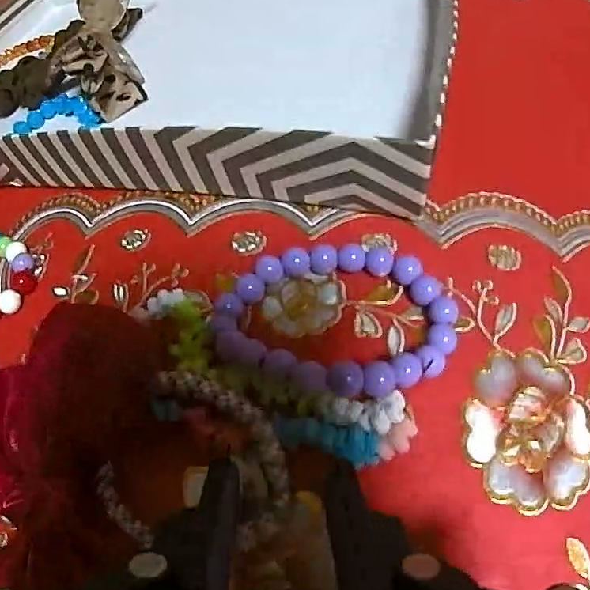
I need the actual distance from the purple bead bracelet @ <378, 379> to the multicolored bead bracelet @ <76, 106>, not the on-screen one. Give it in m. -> 0.209
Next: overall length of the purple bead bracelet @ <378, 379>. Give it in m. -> 0.074
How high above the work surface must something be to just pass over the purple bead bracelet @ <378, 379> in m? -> 0.017
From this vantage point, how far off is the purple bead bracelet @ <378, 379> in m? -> 0.126
